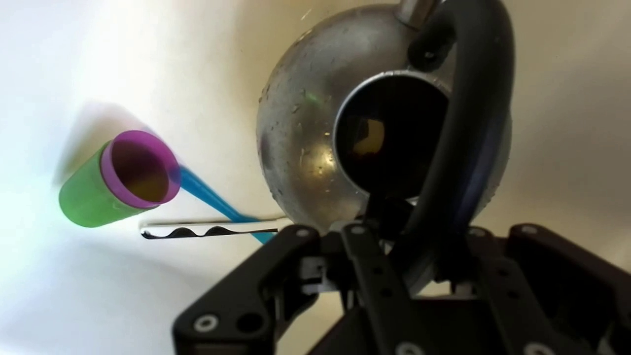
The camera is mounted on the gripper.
The green-and-purple cup width, in centimetres? Just the number.
Answer: 6.7
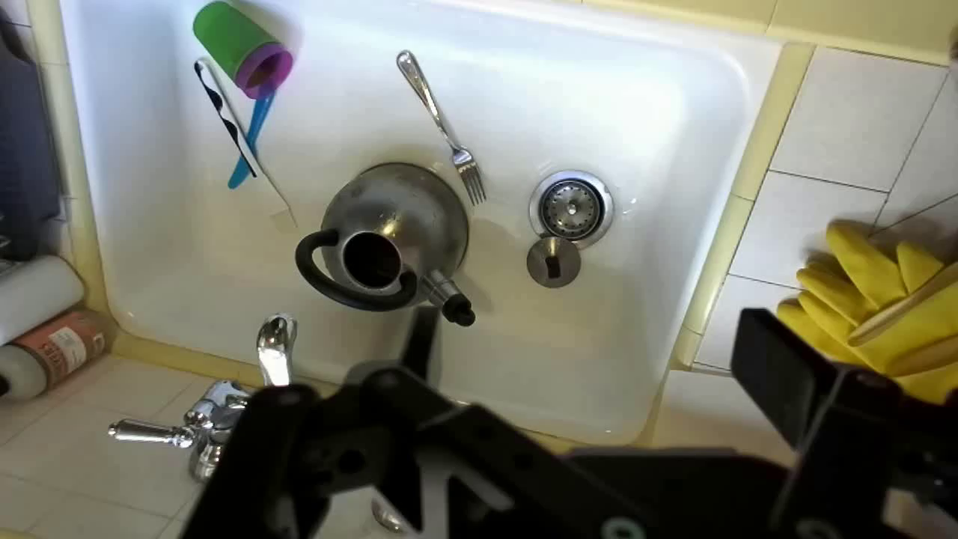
The small metal lid located at x=554, y=263 width, in centimetres? Just the number.
Answer: 7.3
